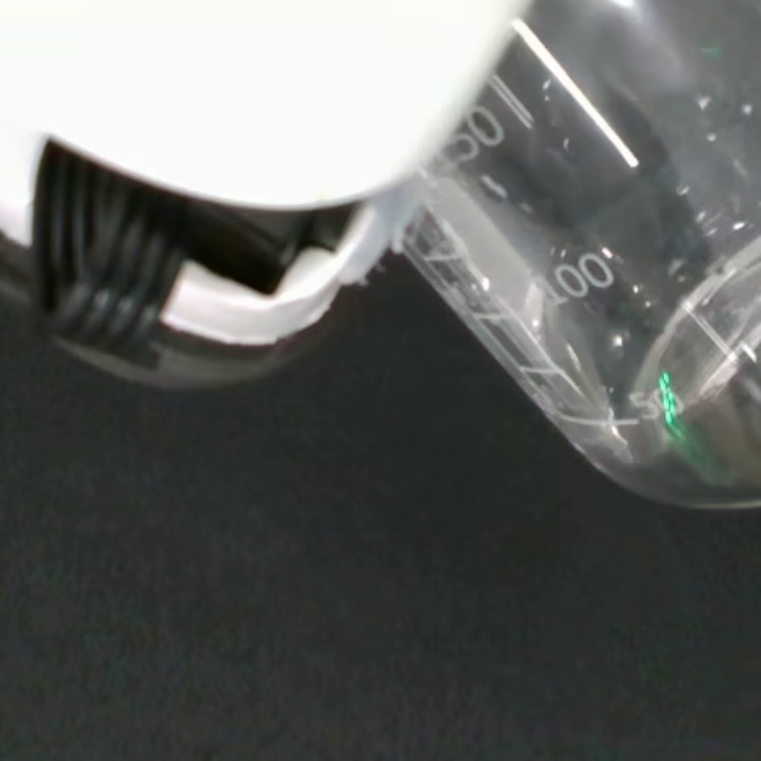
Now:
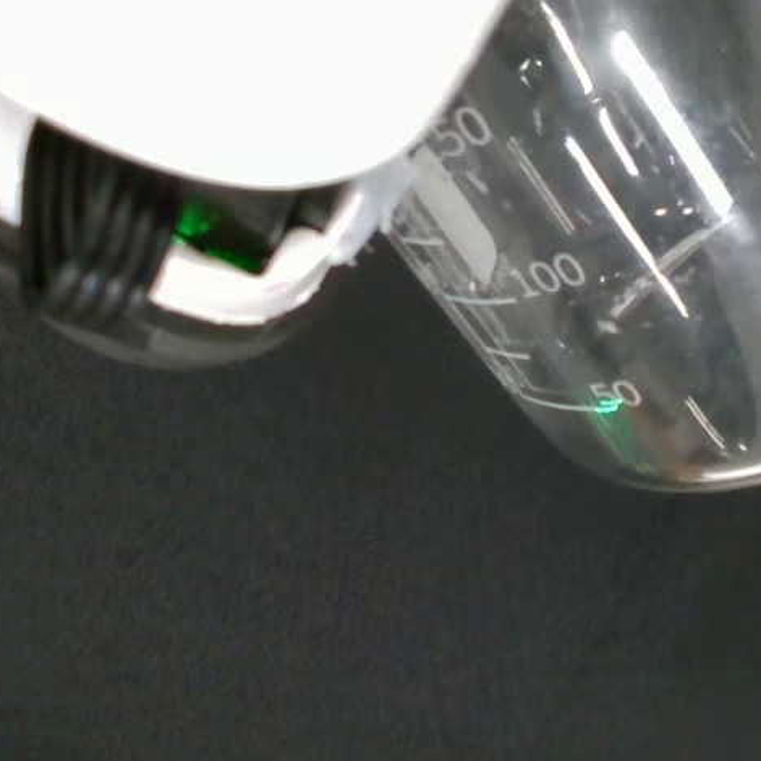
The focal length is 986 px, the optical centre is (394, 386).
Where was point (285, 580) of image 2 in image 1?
out of view
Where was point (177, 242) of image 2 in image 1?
[188, 262]
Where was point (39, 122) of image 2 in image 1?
[50, 142]
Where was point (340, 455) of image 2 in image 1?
[468, 625]
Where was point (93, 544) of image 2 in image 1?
[192, 720]
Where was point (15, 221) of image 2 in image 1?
[25, 241]
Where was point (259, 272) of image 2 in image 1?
[270, 292]
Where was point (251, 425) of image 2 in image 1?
[366, 585]
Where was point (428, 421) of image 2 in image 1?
[570, 587]
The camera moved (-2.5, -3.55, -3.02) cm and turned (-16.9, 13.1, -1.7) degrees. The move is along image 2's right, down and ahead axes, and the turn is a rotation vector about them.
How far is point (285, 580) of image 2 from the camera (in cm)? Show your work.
In image 1: out of view, so can't triangulate
Depth by eye ≈ 29.3 cm
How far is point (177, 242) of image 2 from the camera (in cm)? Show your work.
In image 1: (188, 262)
Lens distortion: small
With the camera's turn undone = (188, 262) rotated by (16.9, -13.1, 1.7) degrees = (-88, -92)
Parallax in y = -92 − 242 = -334 px
Pixels from centre = -92 − 386 = -478 px
Depth = (focal length × move down − pixels from centre × move ahead) / parallax = (986 × (-3.55) − (-478) × (-3.02)) / (-334) = (-3500.3 − 1443.56) / (-334) = -4943.86 / (-334) = 14.8 cm
